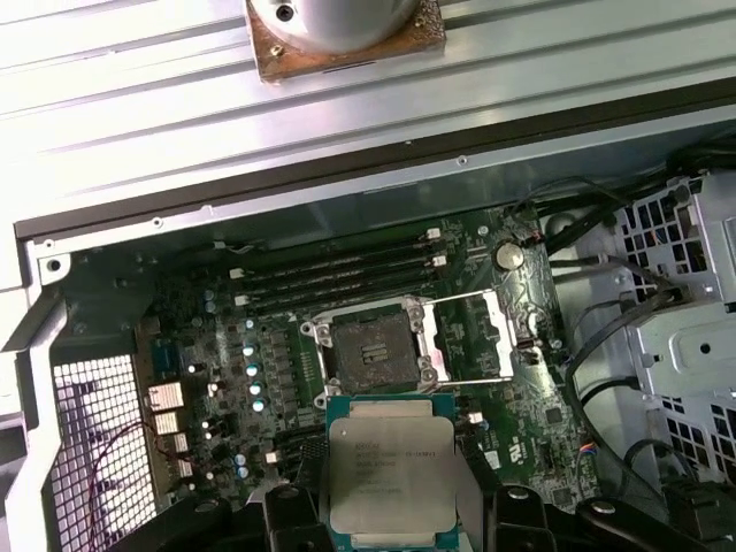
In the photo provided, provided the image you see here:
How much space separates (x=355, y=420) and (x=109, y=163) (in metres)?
0.33

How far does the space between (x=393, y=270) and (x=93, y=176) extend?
256 millimetres

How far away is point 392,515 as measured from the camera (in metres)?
0.15

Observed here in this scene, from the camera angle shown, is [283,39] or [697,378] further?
[283,39]

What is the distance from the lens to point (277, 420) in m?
0.34

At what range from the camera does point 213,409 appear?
1.119 feet

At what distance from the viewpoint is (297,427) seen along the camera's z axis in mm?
339

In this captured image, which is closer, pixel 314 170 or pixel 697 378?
pixel 314 170

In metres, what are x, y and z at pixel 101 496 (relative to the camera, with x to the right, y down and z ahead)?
(-0.147, 0.120, 0.251)

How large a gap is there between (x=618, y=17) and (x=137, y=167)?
41.3 centimetres

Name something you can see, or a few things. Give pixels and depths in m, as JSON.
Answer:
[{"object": "cpu cover", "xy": [477, 335], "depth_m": 0.343}]

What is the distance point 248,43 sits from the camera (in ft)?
1.24

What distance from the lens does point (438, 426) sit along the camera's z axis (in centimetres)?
15.5

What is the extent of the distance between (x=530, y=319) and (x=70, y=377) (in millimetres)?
302

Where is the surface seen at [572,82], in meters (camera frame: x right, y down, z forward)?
(0.168, -0.161, 0.367)

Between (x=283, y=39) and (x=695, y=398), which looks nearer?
(x=695, y=398)

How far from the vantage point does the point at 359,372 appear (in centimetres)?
33.9

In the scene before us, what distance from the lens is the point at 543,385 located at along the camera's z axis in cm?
33.9
